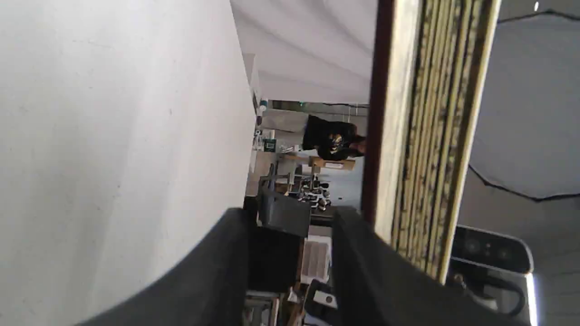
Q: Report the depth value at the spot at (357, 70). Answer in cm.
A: The spot at (357, 70) sits about 267.2 centimetres away.
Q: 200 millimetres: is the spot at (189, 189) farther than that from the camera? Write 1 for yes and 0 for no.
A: 1
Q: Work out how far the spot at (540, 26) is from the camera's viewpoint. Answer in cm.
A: The depth is 230.0 centimetres.
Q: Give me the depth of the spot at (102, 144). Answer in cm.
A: Roughly 24.4 centimetres from the viewpoint.
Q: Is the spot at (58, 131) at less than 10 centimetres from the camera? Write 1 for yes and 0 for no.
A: 0
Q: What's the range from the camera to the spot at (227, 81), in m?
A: Depth: 0.571 metres.
